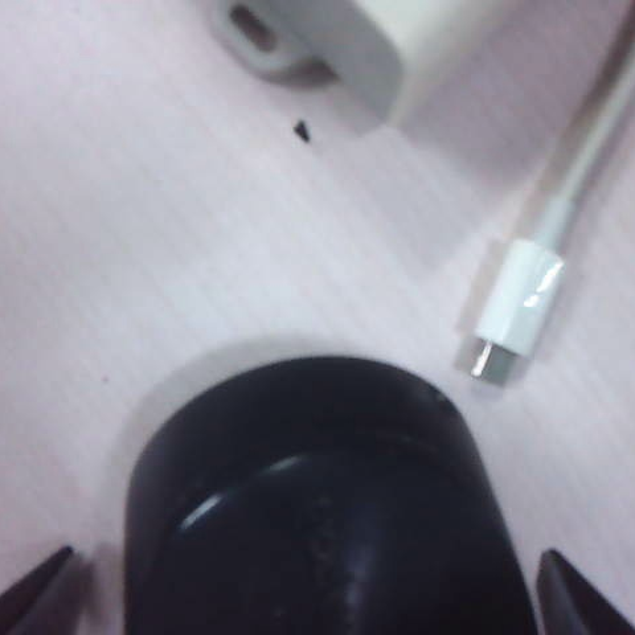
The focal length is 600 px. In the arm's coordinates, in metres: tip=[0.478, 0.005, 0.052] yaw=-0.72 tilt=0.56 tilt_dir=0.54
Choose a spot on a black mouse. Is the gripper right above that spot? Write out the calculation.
Black mouse: pixel (315, 496)
Going straight down, the gripper lands at: (307, 559)
Error right in the picture ≈ 0.000 m
Error up in the picture ≈ 0.014 m
Picture right, in the arm's axes = (cos(yaw), sin(yaw)) = (cos(-0.72), sin(-0.72)) = (0.752, -0.659)
Picture up, in the arm's axes = (-sin(yaw), cos(yaw)) = (0.659, 0.752)
Move = error right × picture right + error up × picture up = 0.000 × (0.752, -0.659) + 0.014 × (0.659, 0.752) = (0.009, 0.011) m
New position = tip + move = (0.478, 0.005) + (0.009, 0.011) = (0.487, 0.016) m
Length of the move = √(0.009² + 0.011²) = 0.014 m
Lined up (within 0.02 m)? 0.014 < 0.02, so yes
